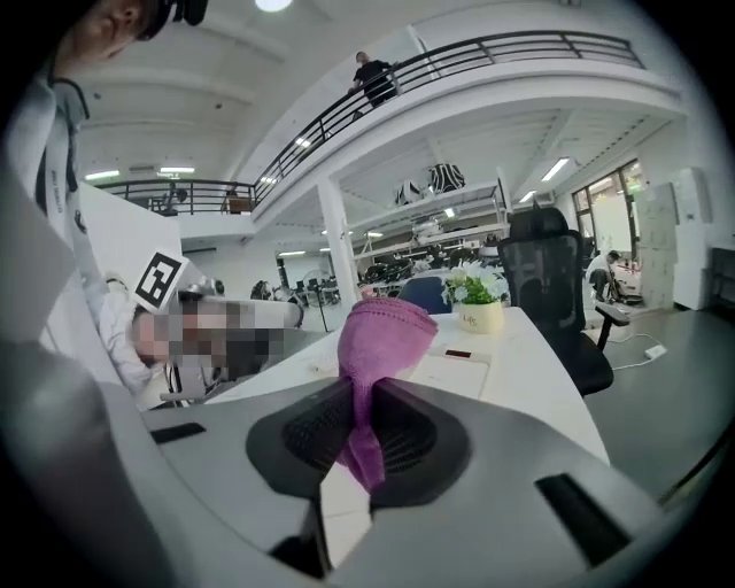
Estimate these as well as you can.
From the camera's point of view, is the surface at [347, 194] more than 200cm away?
yes
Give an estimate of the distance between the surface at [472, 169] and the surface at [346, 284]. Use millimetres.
3219
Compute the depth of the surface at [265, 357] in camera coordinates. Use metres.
0.187
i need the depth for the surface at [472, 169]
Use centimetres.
259.3
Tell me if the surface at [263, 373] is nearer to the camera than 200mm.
no
